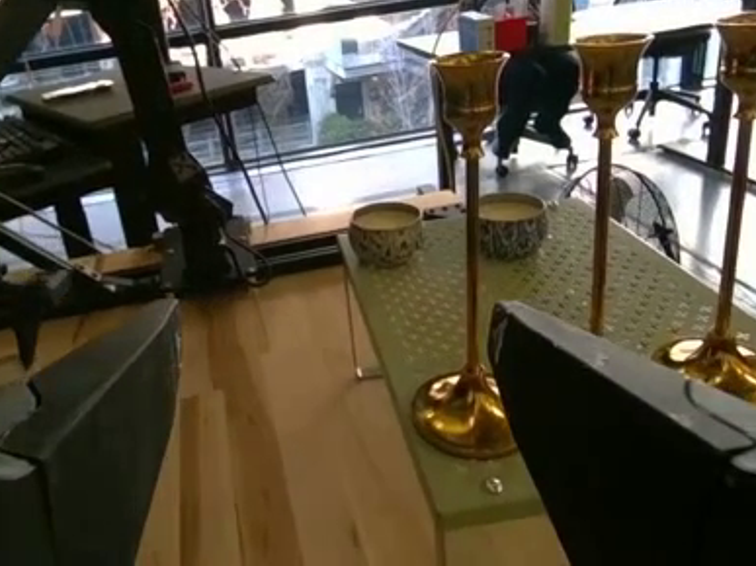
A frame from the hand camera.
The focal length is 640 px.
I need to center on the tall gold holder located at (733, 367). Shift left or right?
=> right
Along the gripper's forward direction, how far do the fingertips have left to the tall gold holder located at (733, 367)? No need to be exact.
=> about 0.18 meters
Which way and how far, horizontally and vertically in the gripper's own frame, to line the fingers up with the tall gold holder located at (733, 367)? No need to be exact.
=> 0.22 meters right / 0.13 meters down
